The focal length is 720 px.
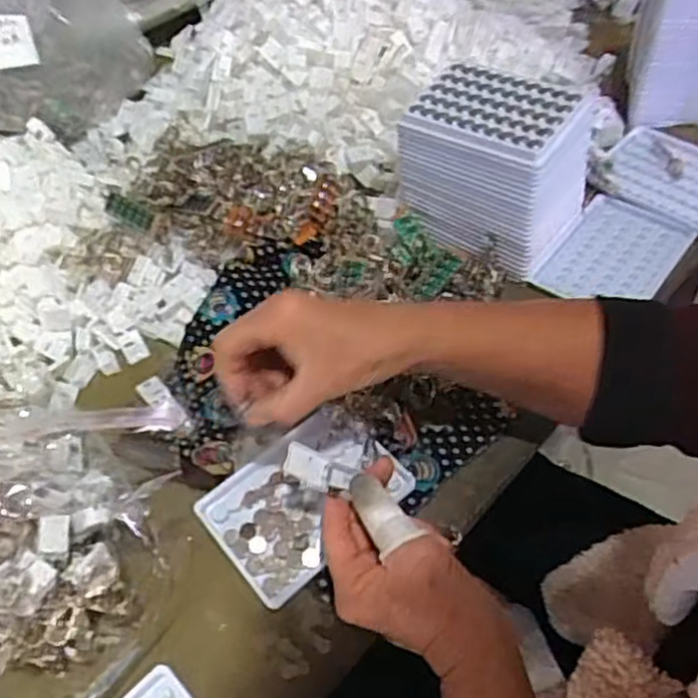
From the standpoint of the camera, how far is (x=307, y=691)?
441mm

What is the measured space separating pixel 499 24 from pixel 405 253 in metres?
0.285

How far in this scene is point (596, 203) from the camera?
0.636 metres

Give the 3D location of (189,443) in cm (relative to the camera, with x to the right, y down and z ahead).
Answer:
(-11.9, 7.1, 53.6)

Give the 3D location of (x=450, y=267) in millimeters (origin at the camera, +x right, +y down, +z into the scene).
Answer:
(82, -66, 580)

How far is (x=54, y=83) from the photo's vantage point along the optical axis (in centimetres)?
75.5

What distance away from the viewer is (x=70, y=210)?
670 mm

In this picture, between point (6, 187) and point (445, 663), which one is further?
point (6, 187)

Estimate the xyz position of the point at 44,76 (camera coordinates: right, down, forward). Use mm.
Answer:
(-317, -284, 745)

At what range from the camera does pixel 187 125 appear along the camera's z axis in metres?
0.768

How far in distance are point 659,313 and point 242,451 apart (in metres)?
0.302

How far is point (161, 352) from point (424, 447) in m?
0.246

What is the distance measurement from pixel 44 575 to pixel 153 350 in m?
0.226

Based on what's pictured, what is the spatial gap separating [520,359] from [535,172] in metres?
0.168

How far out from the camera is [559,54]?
2.355 feet

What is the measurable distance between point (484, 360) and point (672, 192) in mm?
322

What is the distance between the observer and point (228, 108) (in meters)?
0.723

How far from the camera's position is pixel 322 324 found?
1.357 ft

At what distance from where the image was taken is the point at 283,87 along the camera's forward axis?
0.698 metres

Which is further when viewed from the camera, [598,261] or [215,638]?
[598,261]

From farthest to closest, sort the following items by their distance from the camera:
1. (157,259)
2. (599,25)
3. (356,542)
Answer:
(599,25) → (157,259) → (356,542)

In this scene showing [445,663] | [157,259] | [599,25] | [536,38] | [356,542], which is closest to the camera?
[445,663]

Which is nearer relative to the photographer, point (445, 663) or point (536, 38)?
point (445, 663)
